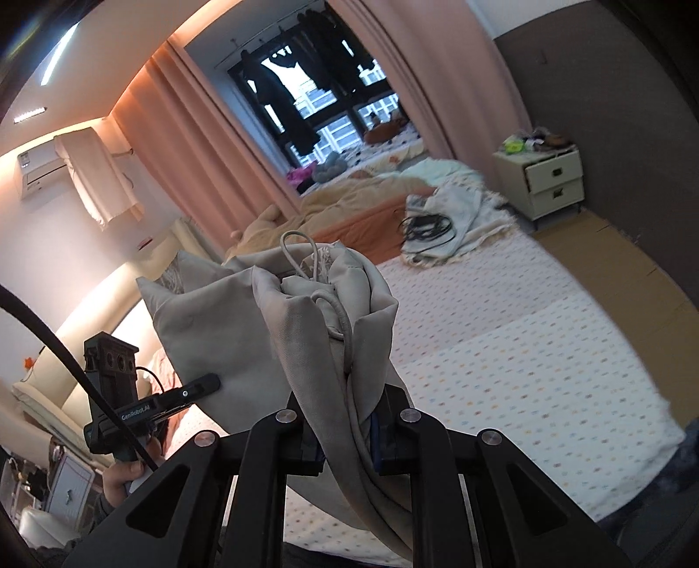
How far does the surface at (303,335) lie from the point of view of this shot? Roughly is fine. -> ~8 cm.
In terms of distance to the camera, which is greater: the surface at (444,109) or the surface at (379,419)? -> The surface at (444,109).
Going by depth from the camera, is the surface at (425,355) the nearer one relative to the surface at (351,397)? Yes or no? -> No.
Report the point-to-point distance between the surface at (492,382) and the surface at (313,410). Roughly is fine. -> ~42 cm.
